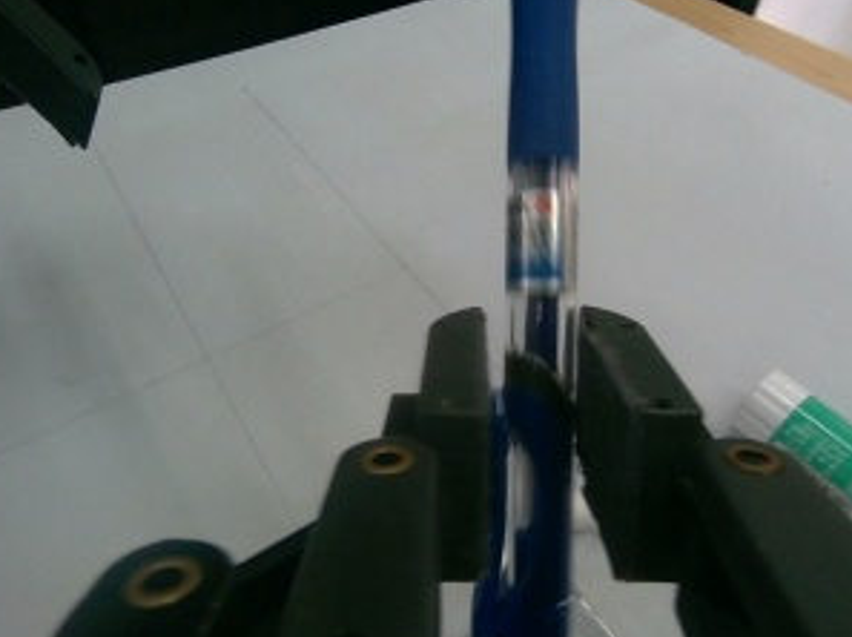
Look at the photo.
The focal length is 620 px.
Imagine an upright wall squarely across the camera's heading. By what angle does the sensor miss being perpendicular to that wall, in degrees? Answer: ~42 deg
